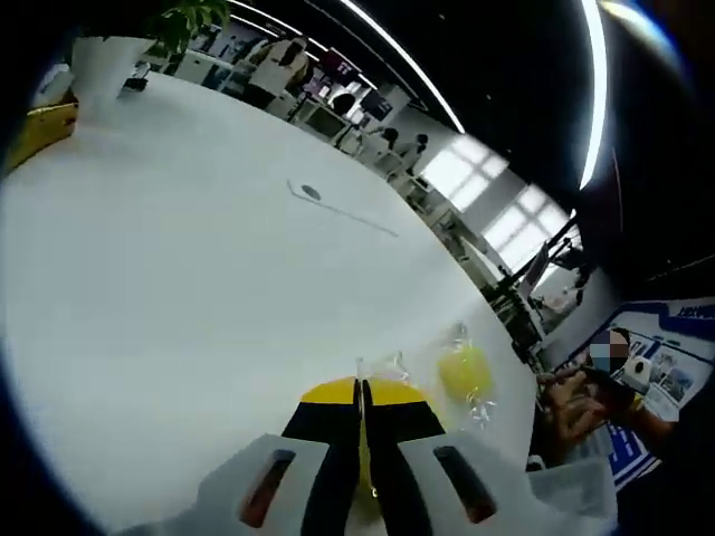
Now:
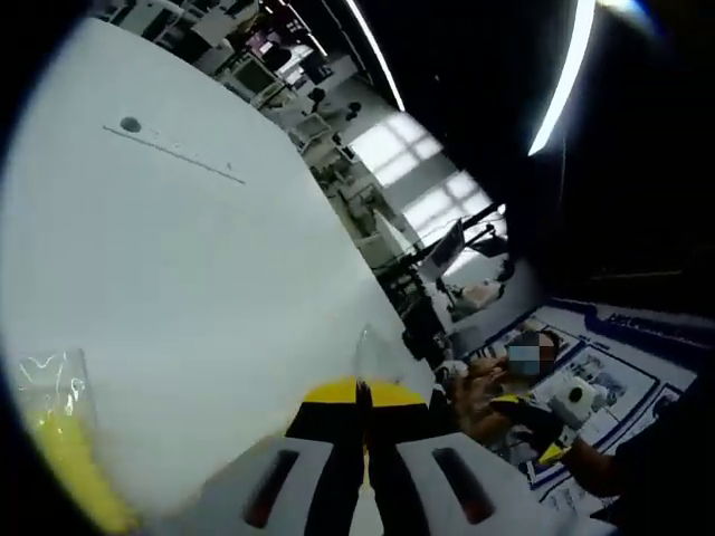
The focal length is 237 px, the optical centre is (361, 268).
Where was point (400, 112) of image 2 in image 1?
[461, 134]
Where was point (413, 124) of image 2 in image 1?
[476, 144]
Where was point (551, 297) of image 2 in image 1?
[627, 301]
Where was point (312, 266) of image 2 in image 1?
[454, 295]
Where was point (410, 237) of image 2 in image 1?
[493, 258]
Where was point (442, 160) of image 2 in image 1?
[511, 176]
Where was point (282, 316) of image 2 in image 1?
[455, 330]
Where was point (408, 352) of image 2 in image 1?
[516, 358]
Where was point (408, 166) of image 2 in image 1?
[480, 188]
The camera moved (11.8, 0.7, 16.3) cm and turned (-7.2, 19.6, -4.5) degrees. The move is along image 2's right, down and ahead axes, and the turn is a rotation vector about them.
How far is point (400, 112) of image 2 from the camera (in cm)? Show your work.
In image 1: (461, 134)
Lens distortion: too large to triangulate
Depth ≈ 472.6 cm
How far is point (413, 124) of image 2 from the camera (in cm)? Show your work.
In image 1: (476, 144)
Lens distortion: too large to triangulate
Depth ≈ 466.3 cm
